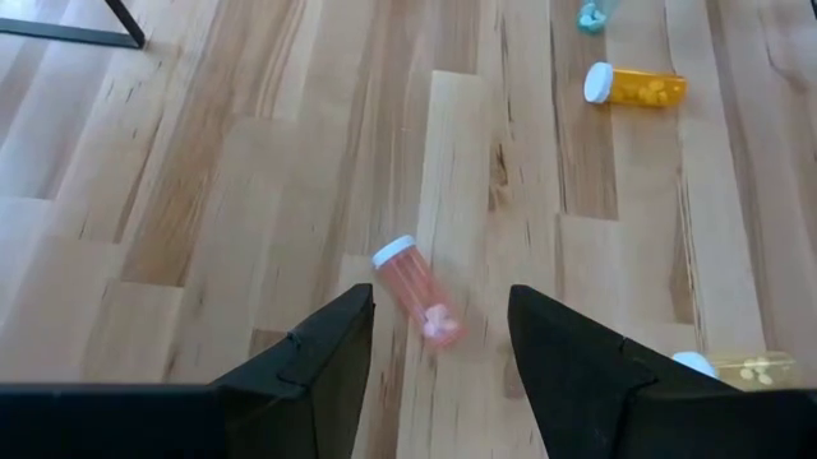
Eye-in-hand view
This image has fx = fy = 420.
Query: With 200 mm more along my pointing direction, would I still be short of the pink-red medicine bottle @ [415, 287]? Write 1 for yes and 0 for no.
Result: 0
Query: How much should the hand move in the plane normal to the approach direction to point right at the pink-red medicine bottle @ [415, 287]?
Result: left 8 mm, down 59 mm
